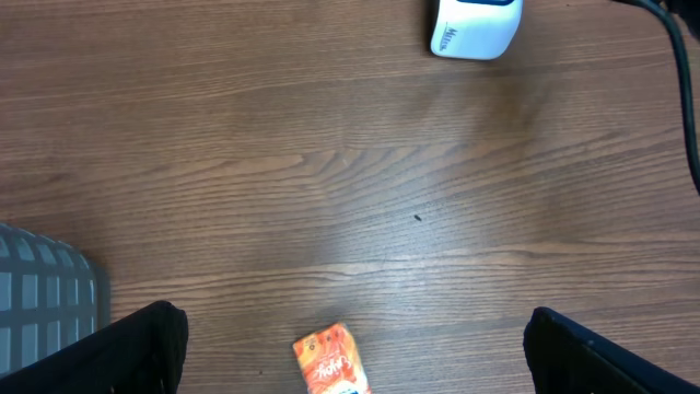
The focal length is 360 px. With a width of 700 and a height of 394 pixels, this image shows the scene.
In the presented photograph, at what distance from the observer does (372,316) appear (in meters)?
0.357

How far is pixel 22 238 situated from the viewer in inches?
9.81

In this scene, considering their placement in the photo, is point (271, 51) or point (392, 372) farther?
point (271, 51)

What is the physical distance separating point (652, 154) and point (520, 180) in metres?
0.164

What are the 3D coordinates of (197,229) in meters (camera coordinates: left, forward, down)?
(0.163, 0.373, 0.033)

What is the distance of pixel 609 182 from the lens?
398 mm

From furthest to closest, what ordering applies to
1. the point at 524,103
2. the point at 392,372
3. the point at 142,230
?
the point at 524,103, the point at 142,230, the point at 392,372

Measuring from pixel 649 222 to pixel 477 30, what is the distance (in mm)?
285

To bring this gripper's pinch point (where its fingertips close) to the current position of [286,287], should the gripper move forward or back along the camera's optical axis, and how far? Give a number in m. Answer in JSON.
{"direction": "forward", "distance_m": 0.266}

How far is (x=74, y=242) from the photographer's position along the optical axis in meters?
0.366

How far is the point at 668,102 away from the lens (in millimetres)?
425

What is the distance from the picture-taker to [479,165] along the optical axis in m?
0.399

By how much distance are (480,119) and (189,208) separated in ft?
1.116

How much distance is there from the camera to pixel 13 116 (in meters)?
0.399

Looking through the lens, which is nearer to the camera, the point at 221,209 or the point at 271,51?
the point at 221,209

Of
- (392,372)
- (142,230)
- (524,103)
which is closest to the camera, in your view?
(392,372)

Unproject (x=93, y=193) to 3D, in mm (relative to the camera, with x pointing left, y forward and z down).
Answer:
(279, 380, -6)

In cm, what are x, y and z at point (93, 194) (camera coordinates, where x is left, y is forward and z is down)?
(27.9, 37.9, -0.4)

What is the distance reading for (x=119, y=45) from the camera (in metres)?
0.424

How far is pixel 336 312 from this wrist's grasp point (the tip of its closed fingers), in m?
0.274

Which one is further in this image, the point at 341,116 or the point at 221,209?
the point at 341,116

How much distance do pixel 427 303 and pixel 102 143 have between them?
395 mm

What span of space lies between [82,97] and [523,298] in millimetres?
537

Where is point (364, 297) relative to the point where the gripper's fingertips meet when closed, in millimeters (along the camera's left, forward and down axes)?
(-14, 266, 67)

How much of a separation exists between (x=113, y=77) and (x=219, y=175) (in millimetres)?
182

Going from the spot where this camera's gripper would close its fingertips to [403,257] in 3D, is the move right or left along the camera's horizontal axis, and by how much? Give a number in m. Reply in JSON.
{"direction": "right", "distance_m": 0.054}

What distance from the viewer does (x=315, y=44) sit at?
16.97 inches
